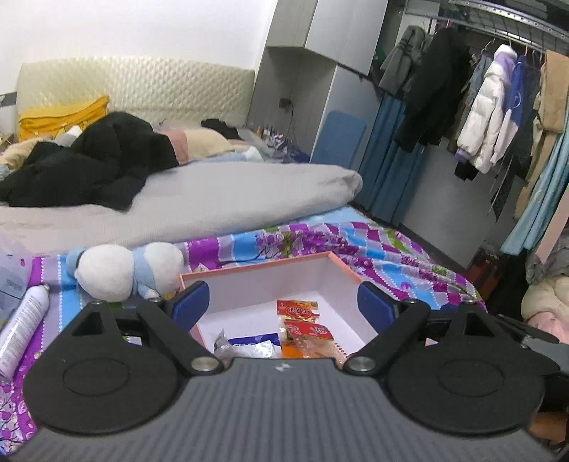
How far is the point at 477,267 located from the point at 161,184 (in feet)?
6.32

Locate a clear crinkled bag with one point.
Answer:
(222, 345)

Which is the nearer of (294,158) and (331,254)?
(331,254)

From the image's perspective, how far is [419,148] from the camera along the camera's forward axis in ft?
6.86

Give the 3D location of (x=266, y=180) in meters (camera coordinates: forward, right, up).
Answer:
(1.010, -0.068, 0.166)

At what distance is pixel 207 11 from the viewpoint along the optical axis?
144.1 cm

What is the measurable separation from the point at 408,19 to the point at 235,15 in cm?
133.2

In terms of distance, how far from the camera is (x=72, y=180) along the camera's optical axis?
56.1 cm

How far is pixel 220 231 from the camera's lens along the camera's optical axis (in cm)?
69.3

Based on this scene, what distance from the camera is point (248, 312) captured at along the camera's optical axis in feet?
1.75

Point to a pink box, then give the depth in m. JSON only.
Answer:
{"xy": [263, 272], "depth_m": 0.517}

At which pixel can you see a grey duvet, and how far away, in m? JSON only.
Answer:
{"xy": [185, 203], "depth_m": 0.745}

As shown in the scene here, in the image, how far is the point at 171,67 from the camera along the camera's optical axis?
1.49 meters

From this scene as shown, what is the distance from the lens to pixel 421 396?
4.4cm

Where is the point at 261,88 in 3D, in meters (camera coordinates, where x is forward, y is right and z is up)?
(1.993, -0.190, 1.113)

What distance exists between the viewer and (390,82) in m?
1.41

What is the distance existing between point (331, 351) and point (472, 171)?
5.824ft

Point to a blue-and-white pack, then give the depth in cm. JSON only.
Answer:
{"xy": [254, 339], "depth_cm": 45.7}

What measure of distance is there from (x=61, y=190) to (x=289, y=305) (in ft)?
2.25

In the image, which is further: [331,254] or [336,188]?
[336,188]

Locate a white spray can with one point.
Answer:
(23, 325)

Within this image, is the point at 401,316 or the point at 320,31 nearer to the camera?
the point at 401,316
